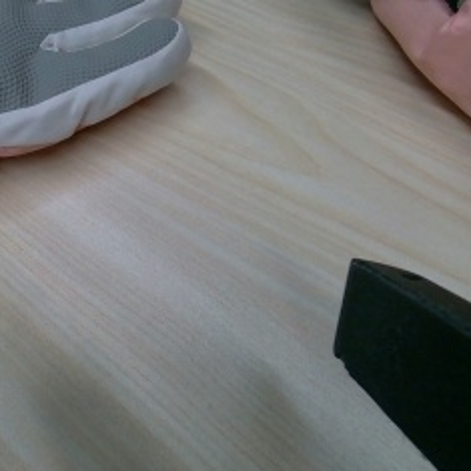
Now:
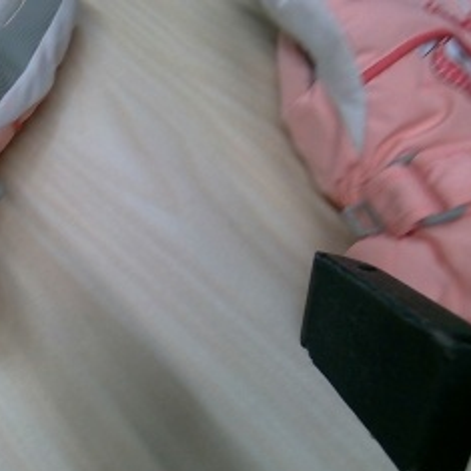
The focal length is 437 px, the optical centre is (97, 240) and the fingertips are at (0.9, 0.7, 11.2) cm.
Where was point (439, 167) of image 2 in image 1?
out of view
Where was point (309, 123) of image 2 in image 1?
[465, 49]
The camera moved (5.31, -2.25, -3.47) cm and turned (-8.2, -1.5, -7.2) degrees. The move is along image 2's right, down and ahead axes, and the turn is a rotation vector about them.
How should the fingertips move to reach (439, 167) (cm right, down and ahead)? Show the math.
Match in image 1: out of view, so can't triangulate
Depth by eye ≈ 13.2 cm
Right of the camera ≈ 10.5 cm
Down from the camera ≈ -2.2 cm
From the fingertips = (right, down, depth) − fingertips = (10.5, -2.2, 13.2) − (0.9, 0.7, 11.2) = (9.6, -2.9, 2.0) cm
Is that point where the fingertips would close? no
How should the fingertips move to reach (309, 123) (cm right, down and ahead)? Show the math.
Match in image 1: (465, 49)
Lens distortion: small
Corrected for the turn = (465, 49) rotated by (8.2, 1.5, 7.2) degrees = (540, 18)
Parallax in x = 540 − 309 = 231 px
Pixels from centre = 540 − 97 = 443 px
Depth = (focal length × move right − pixels from centre × move ahead) / parallax = (437 × 5.31 − 443 × (-3.47)) / 231 = (2320.47 − (-1537.21)) / 231 = 3857.68 / 231 = 16.7 cm
Right of the camera = (x − centre x) × depth / focal length = (309 − 97) × 16.7 / 437 = 8.1 cm
Down from the camera = (y − centre y) × depth / focal length = (123 − 240) × 16.7 / 437 = -4.5 cm
From the fingertips = (right, down, depth) − fingertips = (8.1, -4.5, 16.7) − (0.9, 0.7, 11.2) = (7.2, -5.2, 5.5) cm
Is that point where the fingertips would close? no
